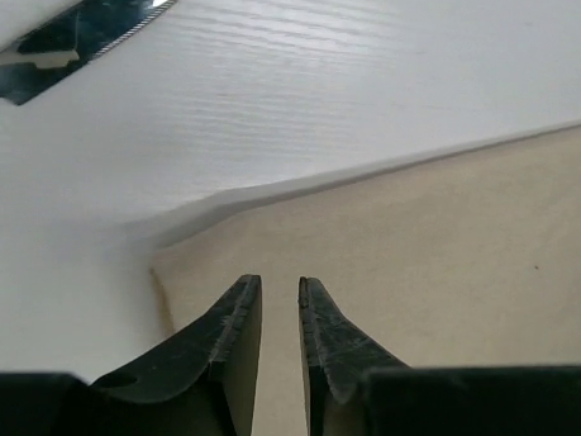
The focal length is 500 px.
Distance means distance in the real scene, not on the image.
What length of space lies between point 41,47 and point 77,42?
12mm

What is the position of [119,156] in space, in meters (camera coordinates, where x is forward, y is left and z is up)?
(0.191, 0.065, 0.023)

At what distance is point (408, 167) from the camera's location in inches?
9.80

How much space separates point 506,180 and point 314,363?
23.6 centimetres

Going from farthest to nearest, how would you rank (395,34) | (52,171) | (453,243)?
(453,243) > (395,34) > (52,171)

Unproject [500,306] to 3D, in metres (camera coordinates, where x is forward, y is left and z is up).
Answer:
(0.314, -0.135, -0.057)

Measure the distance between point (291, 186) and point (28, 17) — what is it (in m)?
0.118

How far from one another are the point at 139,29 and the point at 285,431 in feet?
0.701

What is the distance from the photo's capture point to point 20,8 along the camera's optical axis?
16.3 centimetres

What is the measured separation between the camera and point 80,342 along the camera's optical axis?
207 mm

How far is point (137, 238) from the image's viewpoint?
204mm

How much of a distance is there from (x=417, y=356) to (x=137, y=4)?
239 mm

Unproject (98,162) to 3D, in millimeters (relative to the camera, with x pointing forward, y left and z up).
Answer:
(188, 72, 21)

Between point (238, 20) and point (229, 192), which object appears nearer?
point (238, 20)

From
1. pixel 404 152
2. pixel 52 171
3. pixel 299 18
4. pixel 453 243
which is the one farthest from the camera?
pixel 453 243

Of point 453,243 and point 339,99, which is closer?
point 339,99

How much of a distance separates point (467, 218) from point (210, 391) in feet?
0.769

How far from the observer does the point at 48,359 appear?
0.204 meters

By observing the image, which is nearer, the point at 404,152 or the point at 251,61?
the point at 251,61

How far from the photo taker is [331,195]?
0.772 ft

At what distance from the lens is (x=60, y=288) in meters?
0.196

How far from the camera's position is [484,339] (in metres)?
0.318

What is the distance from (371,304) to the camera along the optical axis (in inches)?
10.49
